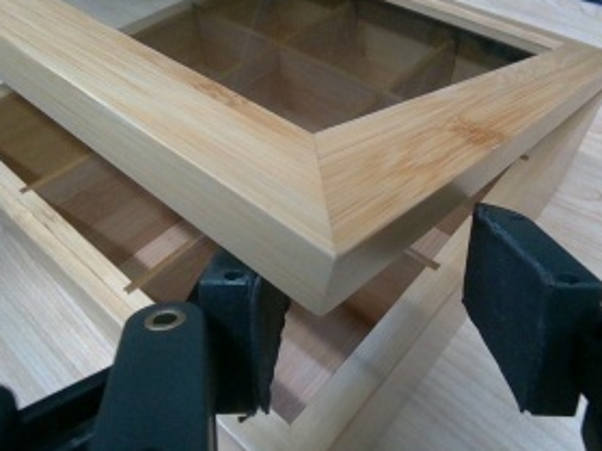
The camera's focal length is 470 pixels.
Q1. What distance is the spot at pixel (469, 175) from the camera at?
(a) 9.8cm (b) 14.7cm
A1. a

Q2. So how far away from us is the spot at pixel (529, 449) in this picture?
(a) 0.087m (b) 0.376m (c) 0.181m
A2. c

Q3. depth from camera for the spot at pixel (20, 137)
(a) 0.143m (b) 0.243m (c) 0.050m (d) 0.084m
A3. b

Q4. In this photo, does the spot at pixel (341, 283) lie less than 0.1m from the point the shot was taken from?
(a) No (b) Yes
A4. b

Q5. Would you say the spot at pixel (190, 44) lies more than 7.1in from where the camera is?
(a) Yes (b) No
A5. a

